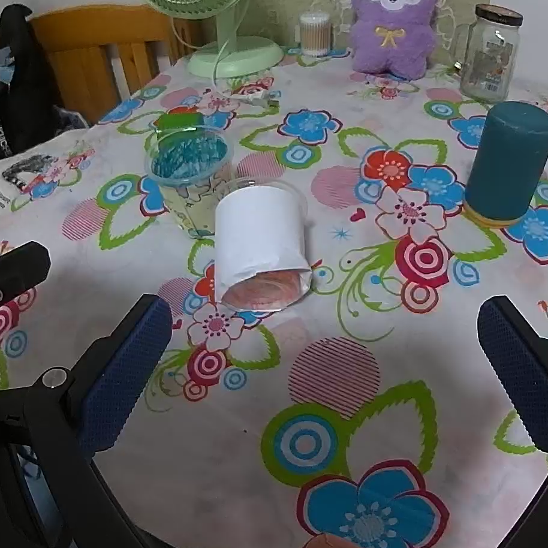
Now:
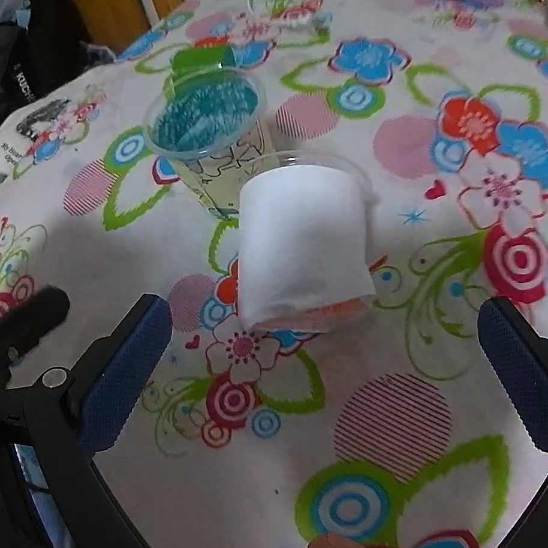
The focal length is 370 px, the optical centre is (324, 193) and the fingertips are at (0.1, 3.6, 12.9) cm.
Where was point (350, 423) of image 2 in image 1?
[300, 374]
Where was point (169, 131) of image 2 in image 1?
[160, 171]
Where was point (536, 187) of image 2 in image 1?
[440, 210]
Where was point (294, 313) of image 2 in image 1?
[255, 297]
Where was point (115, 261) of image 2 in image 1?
[110, 273]
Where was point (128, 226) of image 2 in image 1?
[120, 247]
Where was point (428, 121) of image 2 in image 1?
[354, 169]
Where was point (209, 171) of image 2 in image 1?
[193, 196]
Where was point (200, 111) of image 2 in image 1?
[183, 158]
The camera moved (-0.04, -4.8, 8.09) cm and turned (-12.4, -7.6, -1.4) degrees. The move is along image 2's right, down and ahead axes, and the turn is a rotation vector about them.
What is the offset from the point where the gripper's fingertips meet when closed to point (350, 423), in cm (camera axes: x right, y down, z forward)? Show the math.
Match in image 1: (300, 374)
Lens distortion: too large to triangulate
Depth ≈ 16.0 cm
Right of the camera ≈ 1.3 cm
Down from the camera ≈ 11.6 cm
From the fingertips = (right, down, depth) − fingertips = (1.3, 11.6, 16.0) − (0.1, 3.6, 12.9) = (1.2, 8.0, 3.1) cm
Between the fingers? no
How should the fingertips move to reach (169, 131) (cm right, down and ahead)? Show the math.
Match in image 1: (160, 171)
Lens distortion: too large to triangulate
Depth ≈ 22.2 cm
Right of the camera ≈ -10.0 cm
Down from the camera ≈ -4.0 cm
From the fingertips = (right, down, depth) − fingertips = (-10.0, -4.0, 22.2) − (0.1, 3.6, 12.9) = (-10.1, -7.6, 9.3) cm
Between the fingers? no
